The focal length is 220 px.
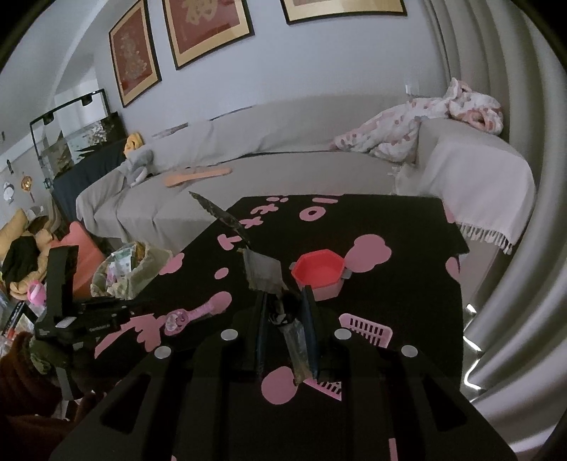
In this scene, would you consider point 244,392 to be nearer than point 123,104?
Yes

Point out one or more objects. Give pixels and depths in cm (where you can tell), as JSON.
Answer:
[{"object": "red lid", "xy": [319, 275], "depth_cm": 26.9}, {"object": "black table", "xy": [408, 248], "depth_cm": 30.0}, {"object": "floral blanket", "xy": [403, 127], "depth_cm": 61.2}, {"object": "yellowish trash bag", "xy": [131, 270]}, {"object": "small pink basket", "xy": [369, 330], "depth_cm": 19.3}, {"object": "grey sofa", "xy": [284, 167], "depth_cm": 87.1}]

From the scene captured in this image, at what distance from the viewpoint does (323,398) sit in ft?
0.55

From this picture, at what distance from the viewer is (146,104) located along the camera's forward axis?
1.44 metres

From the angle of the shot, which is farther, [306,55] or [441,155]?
[306,55]

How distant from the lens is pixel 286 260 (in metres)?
0.36

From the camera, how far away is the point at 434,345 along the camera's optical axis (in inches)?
6.70

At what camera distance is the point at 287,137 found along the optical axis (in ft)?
3.44

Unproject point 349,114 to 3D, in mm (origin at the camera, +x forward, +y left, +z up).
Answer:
(877, -307, 583)

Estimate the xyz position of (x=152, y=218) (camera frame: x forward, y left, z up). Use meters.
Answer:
(0.879, 0.605, 0.092)

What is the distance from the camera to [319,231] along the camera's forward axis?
39.9 cm

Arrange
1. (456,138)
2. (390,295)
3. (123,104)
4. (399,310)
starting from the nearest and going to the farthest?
1. (399,310)
2. (390,295)
3. (456,138)
4. (123,104)

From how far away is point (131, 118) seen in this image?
158.4cm

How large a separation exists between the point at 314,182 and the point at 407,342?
1.929 ft

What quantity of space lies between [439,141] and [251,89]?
1210mm

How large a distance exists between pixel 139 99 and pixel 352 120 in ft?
6.33

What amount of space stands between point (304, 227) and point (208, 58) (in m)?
1.50

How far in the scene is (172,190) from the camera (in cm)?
103.7
